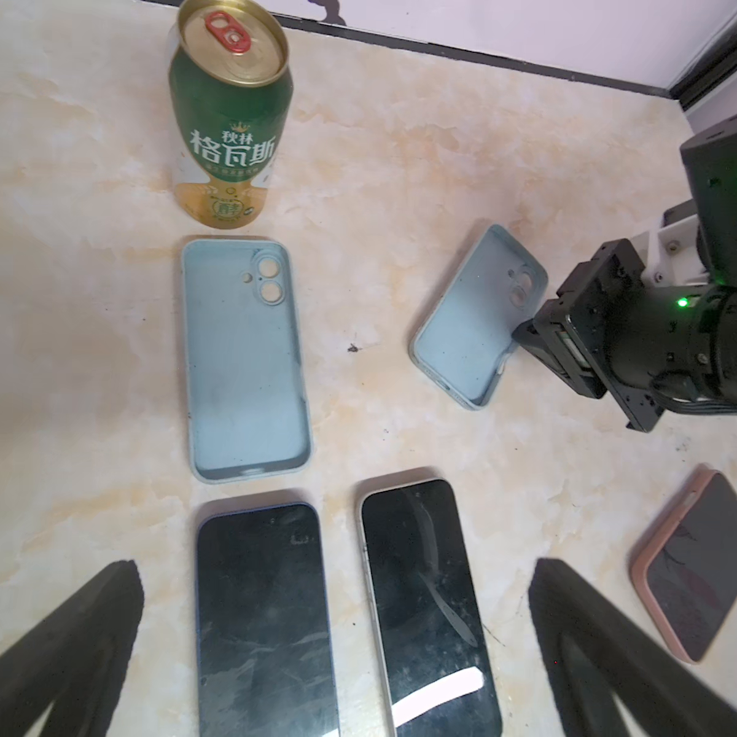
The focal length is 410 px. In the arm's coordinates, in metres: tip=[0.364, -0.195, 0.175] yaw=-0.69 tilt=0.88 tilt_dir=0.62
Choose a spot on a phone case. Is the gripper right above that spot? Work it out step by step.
Phone case: pixel (243, 364)
Where the gripper would land: (248, 551)
Gap right in the picture ~ -0.009 m
Gap up in the picture ~ 0.104 m
Picture right, in the arm's axes = (cos(yaw), sin(yaw)) = (cos(-0.69), sin(-0.69)) = (0.771, -0.637)
Picture up, in the arm's axes = (-sin(yaw), cos(yaw)) = (0.637, 0.771)
Move = gap right * picture right + gap up * picture up = -0.009 * (0.771, -0.637) + 0.104 * (0.637, 0.771) = (0.059, 0.086) m
Goal = tip + move = (0.364, -0.195) + (0.059, 0.086) = (0.423, -0.109) m
Length of the move = sqrt(0.059**2 + 0.086**2) = 0.104 m
Lined up (within 0.02 m)? 0.104 >= 0.02, so no
